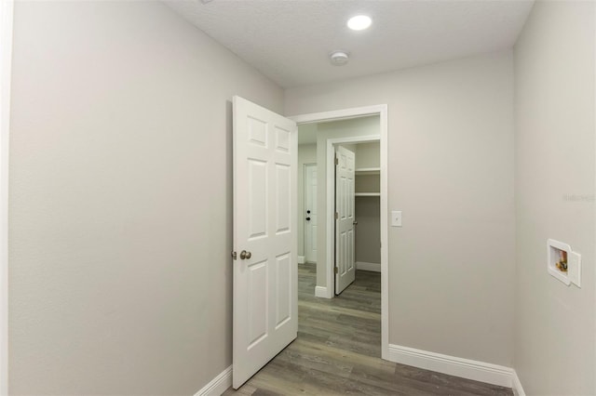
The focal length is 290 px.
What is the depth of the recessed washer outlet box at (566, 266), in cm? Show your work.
Edges: (548, 239), (579, 287)
True size ≈ 24.7 cm
Size in pixels = √((579 − 548)² + (287 − 239)²) = 57 px
Distance from the camera = focal length × true size ÷ size in pixels = 290 × 24.7 ÷ 57 = 125.7 cm
